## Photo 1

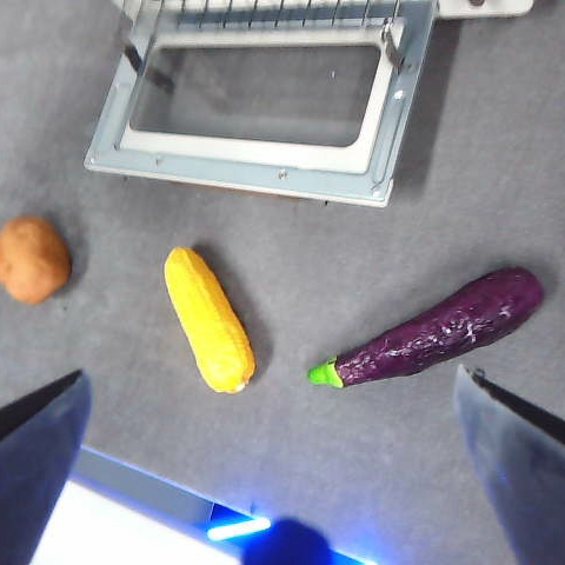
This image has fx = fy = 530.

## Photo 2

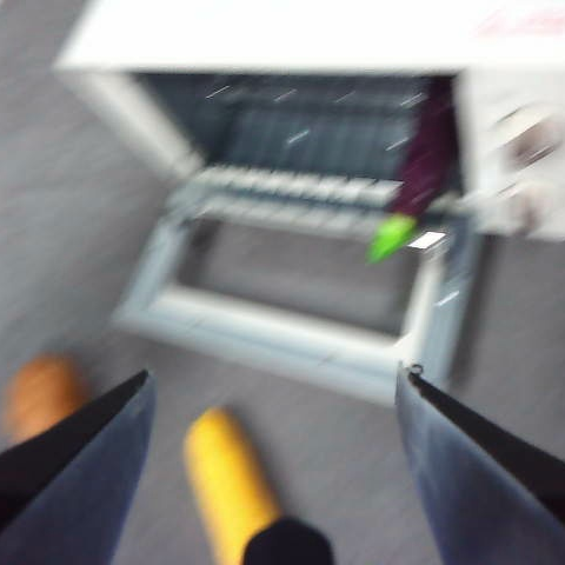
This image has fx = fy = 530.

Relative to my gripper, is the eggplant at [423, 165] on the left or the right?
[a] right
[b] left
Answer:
a
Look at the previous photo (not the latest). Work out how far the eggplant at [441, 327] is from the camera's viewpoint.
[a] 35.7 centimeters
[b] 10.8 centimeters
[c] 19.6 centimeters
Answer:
a
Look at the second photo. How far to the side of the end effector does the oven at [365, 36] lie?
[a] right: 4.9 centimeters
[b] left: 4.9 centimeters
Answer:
a
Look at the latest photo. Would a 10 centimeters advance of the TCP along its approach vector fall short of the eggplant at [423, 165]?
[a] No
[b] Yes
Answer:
b
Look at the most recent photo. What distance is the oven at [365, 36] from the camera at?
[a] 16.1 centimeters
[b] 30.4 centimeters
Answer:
b
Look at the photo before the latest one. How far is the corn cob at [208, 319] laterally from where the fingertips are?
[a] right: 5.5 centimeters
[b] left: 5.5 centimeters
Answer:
b
